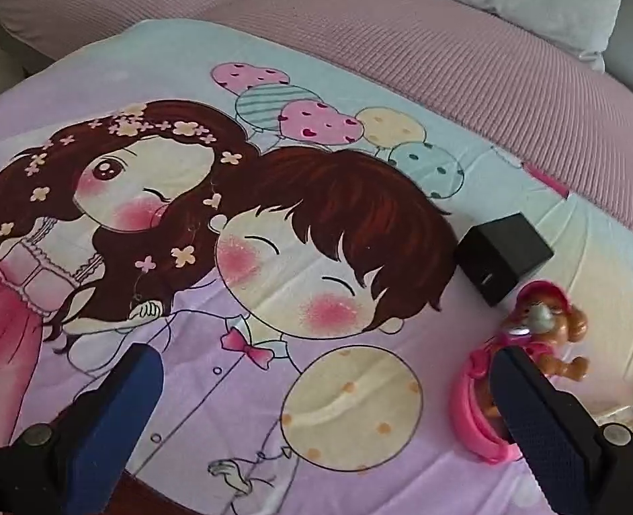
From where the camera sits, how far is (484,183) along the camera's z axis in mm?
290

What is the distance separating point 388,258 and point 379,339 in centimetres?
5.0

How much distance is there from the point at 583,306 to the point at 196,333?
0.782 ft

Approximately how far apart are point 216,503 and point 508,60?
1.897 feet

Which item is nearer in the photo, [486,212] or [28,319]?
[28,319]

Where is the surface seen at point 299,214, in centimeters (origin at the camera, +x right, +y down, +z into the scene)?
(-1.0, -2.5, 23.8)

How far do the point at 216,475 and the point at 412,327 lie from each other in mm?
120

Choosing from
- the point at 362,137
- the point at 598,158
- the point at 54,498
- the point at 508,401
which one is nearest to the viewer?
the point at 54,498

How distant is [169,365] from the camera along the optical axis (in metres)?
0.179

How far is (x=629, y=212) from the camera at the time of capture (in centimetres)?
33.3

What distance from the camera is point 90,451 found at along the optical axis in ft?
0.227

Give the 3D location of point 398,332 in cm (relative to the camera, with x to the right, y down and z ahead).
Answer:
(4.1, 3.8, 20.5)

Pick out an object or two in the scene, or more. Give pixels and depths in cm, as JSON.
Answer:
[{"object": "pink dog toy", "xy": [543, 319], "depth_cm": 18.1}, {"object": "small black box", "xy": [502, 252], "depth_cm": 21.2}]

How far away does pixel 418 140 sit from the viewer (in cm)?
30.8

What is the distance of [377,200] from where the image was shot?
0.256m

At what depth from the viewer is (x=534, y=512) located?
0.154 metres

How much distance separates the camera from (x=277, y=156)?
26.4 cm

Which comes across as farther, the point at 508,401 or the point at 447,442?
the point at 447,442
